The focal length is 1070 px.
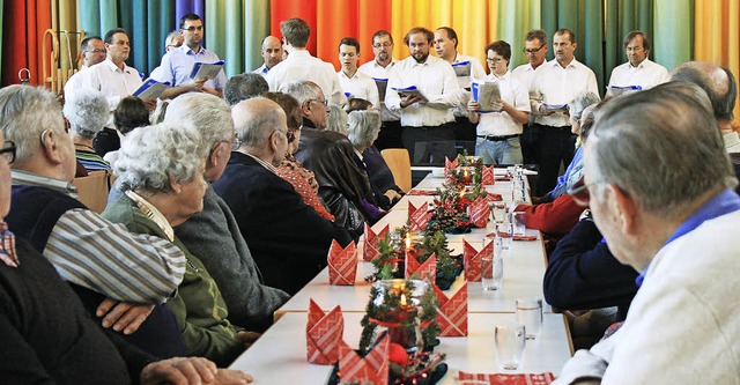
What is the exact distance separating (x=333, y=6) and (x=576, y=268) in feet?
28.3

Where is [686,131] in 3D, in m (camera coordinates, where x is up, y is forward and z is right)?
(0.09, 1.57, 0.46)

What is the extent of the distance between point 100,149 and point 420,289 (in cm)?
649

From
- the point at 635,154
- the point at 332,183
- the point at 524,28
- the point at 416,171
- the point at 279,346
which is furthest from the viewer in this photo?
the point at 524,28

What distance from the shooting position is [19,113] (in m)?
2.68

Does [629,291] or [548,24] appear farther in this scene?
[548,24]

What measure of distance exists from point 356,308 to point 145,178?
0.71 meters

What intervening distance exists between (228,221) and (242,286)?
240 millimetres

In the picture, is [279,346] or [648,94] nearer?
[648,94]

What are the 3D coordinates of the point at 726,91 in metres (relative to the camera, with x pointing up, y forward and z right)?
(0.34, 3.62, 1.21)

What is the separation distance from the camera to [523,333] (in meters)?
2.37

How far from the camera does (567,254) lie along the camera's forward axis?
3.10 m

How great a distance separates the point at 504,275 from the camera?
358 centimetres

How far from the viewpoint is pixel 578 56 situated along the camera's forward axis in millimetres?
10961

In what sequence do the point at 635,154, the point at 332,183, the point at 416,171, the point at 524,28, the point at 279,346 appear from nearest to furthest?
the point at 635,154 < the point at 279,346 < the point at 332,183 < the point at 416,171 < the point at 524,28

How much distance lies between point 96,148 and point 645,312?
742 centimetres

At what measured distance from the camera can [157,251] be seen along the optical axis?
8.73 feet

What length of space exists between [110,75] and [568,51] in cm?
424

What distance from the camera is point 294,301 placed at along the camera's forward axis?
3.19 meters

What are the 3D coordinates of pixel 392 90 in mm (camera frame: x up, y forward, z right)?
(941, 9906, 209)

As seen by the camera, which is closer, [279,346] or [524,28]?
[279,346]

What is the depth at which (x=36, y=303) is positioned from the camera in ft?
6.88

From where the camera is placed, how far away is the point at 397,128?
10242 mm
